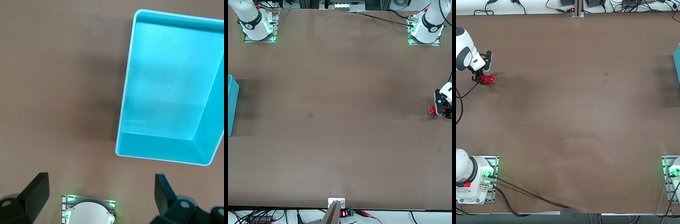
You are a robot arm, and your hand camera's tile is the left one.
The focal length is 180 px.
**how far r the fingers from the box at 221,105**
Roughly 383 mm.

